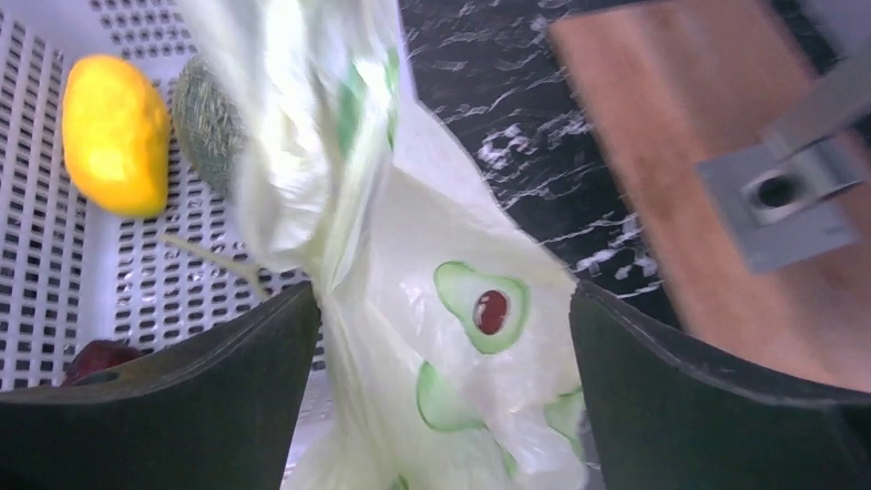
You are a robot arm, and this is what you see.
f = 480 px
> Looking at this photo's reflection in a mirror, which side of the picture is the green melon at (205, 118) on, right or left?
Right
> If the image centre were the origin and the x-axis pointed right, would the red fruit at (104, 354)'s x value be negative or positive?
Negative
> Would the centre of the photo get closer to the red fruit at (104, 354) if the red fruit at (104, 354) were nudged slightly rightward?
Yes
